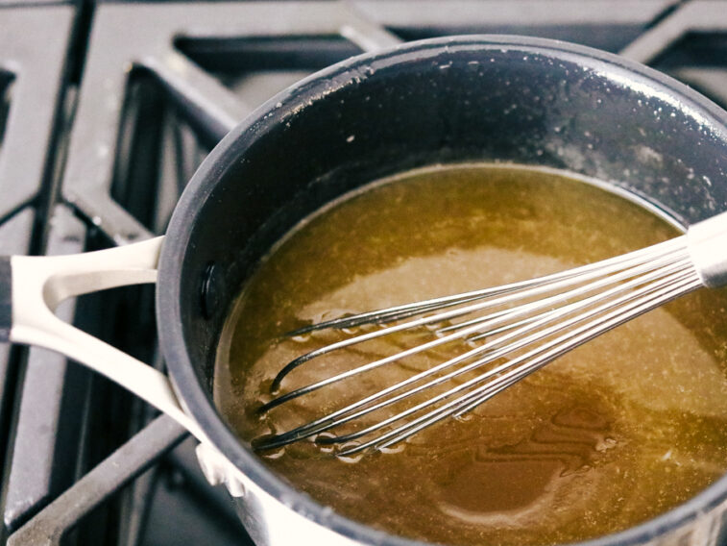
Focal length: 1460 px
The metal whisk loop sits 16.5 in from the camera.
